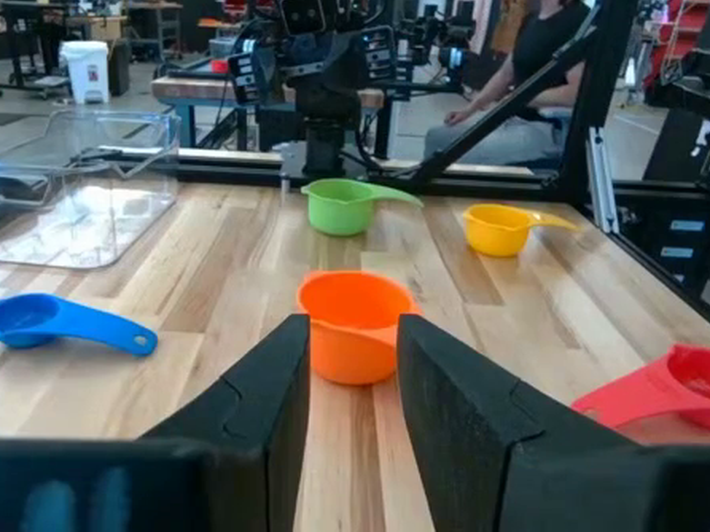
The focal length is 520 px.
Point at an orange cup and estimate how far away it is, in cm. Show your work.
Pixel: (354, 301)
Endpoints: (358, 271), (358, 384)
Size in pixels = 384 − 271 = 113 px
Actual size ≈ 8.9 cm
Depth = focal length × actual size ÷ size in pixels = 520 × 8.9 ÷ 113 = 41.0 cm
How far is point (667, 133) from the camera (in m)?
3.430
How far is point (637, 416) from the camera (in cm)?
32.8
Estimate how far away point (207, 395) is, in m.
0.069
